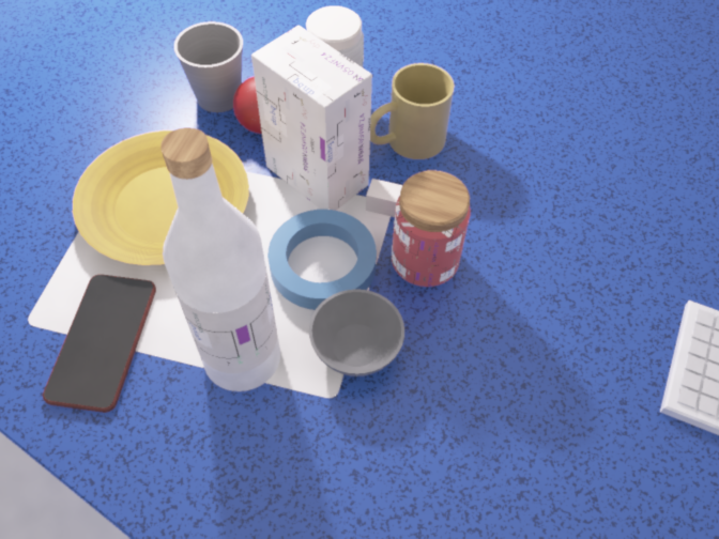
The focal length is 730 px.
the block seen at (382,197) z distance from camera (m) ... 0.80
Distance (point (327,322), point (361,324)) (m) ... 0.04
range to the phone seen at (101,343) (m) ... 0.71
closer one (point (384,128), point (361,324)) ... point (361,324)
